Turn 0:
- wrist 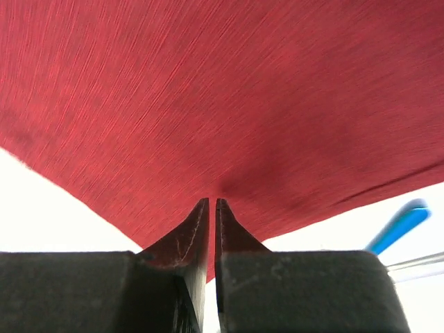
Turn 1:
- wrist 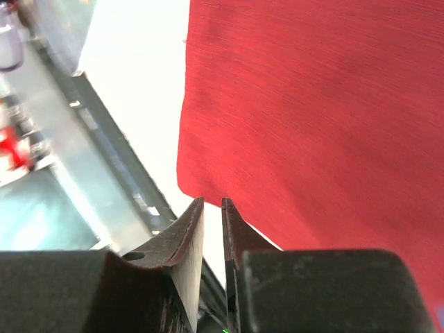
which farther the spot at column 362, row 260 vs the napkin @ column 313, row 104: The napkin @ column 313, row 104
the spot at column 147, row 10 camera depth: 21.7 centimeters
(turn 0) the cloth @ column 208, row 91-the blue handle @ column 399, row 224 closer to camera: The cloth
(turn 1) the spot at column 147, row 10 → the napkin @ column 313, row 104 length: 15.5 centimeters
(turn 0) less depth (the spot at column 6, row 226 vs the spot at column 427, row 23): The spot at column 427, row 23
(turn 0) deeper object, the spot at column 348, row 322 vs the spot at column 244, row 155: The spot at column 244, row 155
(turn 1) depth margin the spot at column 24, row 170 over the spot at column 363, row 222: 68.5 centimeters
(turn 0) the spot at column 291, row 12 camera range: 9.1 centimeters
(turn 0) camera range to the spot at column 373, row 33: 8.8 centimeters
